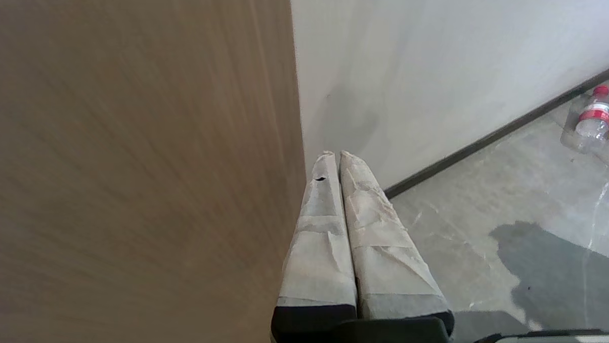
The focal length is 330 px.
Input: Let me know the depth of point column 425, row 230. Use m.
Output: Approximately 0.752m
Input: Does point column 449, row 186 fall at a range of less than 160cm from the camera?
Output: Yes
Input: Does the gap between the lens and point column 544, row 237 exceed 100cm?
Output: No
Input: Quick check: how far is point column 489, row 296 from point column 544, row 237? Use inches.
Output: Approximately 7.9in
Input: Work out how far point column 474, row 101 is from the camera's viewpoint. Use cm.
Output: Approximately 62.9cm
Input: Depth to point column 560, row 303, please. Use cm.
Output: Approximately 65.8cm
